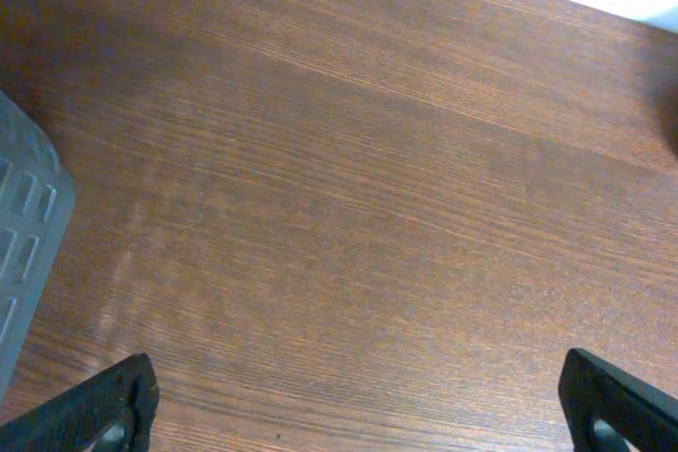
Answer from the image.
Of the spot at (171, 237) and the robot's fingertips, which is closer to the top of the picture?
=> the spot at (171, 237)
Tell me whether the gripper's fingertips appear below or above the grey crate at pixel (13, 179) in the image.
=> below
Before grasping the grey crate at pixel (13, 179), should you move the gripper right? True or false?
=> false
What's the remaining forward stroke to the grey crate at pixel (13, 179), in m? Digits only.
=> 0.131
